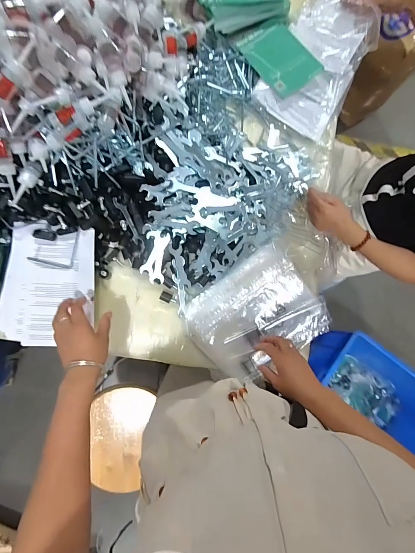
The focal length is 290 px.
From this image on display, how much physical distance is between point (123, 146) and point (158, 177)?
8.4 cm

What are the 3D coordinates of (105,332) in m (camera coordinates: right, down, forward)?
(-0.168, 0.092, 0.483)

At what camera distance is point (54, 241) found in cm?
57.9

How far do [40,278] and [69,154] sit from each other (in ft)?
0.794

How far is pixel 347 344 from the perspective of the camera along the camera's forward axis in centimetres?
101.1

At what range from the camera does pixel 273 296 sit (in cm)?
61.9

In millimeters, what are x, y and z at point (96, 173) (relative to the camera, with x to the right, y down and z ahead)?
(-195, -181, 516)

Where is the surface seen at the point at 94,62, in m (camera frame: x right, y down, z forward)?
(-0.191, -0.364, 0.498)

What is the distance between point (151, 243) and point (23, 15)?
0.414 metres

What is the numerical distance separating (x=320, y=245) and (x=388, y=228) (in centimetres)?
21.9

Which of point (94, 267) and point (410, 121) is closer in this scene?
point (94, 267)

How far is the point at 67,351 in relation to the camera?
18.18 inches

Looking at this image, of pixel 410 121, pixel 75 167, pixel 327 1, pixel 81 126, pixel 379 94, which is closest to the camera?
pixel 81 126

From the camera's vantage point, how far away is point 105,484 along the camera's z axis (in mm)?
790

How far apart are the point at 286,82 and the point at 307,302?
492 mm

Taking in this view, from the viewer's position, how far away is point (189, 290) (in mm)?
617

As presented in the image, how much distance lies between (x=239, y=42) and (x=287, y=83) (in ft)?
0.491

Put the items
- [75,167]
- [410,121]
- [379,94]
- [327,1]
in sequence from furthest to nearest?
[410,121] → [379,94] → [327,1] → [75,167]

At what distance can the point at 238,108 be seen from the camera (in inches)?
26.22

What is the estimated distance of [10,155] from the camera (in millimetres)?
494

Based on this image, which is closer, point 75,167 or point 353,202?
point 75,167

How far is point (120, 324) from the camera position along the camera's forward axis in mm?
610

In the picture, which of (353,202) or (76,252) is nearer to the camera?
(76,252)
